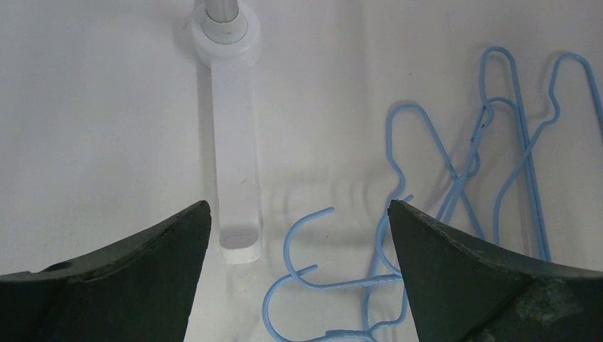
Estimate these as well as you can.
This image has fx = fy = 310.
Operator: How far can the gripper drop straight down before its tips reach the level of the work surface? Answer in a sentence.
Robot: The tool tip's height over the work surface is 100 millimeters.
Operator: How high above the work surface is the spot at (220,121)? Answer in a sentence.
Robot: The spot at (220,121) is 20 millimeters above the work surface.
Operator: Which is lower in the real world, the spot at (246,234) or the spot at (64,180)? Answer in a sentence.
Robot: The one that's lower is the spot at (64,180).
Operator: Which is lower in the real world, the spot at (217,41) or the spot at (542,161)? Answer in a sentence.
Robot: Of the spot at (217,41) and the spot at (542,161), the spot at (542,161) is lower.
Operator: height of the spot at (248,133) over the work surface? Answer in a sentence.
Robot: Relative to the work surface, the height of the spot at (248,133) is 20 millimeters.
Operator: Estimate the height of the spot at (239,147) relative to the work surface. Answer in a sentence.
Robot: Relative to the work surface, the height of the spot at (239,147) is 20 millimeters.
